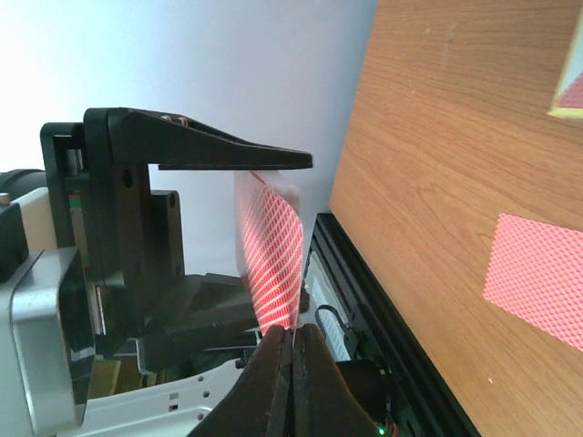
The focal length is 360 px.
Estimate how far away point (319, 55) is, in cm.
49.3
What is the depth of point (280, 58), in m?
0.485
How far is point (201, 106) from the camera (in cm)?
49.4
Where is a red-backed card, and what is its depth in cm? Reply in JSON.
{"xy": [535, 272], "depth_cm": 21.8}
